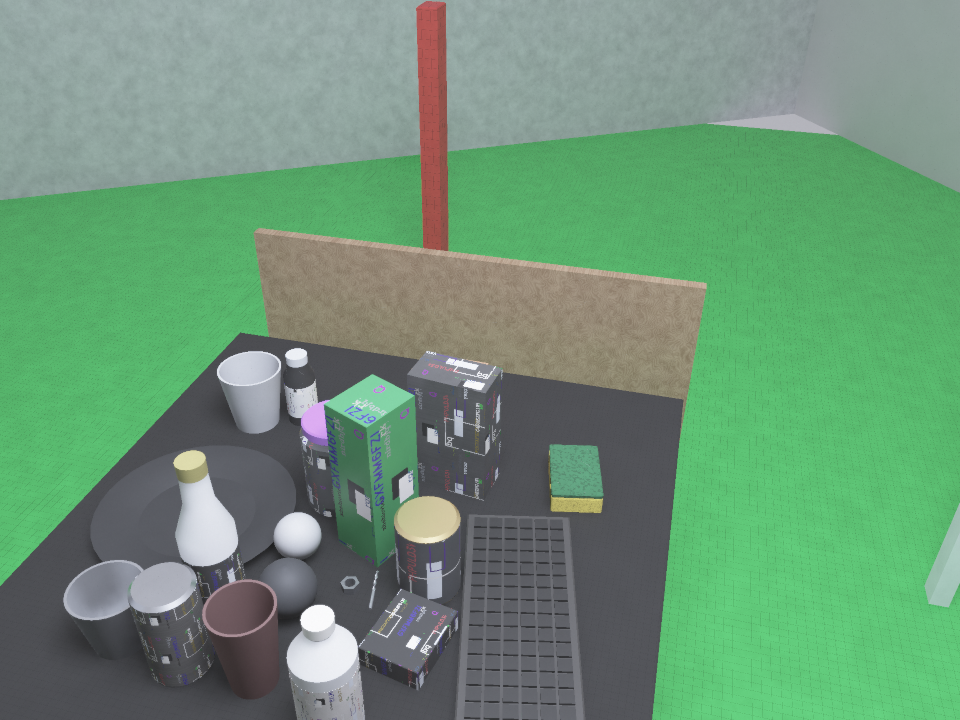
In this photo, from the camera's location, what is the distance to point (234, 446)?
1194 mm

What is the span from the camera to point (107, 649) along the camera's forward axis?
90.2cm

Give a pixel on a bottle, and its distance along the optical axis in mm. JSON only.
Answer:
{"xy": [205, 528], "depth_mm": 861}

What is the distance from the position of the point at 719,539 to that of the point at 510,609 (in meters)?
1.41

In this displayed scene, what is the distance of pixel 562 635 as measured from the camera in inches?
36.58

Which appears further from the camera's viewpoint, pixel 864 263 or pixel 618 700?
pixel 864 263

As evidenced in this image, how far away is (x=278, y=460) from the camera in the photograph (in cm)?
119.6

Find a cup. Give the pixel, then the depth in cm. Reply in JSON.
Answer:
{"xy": [250, 649], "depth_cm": 82.7}

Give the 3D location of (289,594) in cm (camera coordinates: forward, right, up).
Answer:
(92.8, -20.7, -25.5)

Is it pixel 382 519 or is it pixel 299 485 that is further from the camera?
pixel 299 485

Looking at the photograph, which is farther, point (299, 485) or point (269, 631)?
point (299, 485)

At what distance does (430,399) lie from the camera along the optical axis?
3.523 ft

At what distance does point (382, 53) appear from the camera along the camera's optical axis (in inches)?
168.14

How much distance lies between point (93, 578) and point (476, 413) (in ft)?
1.53

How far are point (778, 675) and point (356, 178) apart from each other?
10.461 ft

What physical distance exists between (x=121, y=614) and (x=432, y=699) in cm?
33.0

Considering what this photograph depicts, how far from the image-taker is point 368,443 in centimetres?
92.7

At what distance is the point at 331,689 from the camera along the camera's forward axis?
780 mm

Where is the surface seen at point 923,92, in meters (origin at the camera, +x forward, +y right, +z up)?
(4.337, 2.251, 1.358)
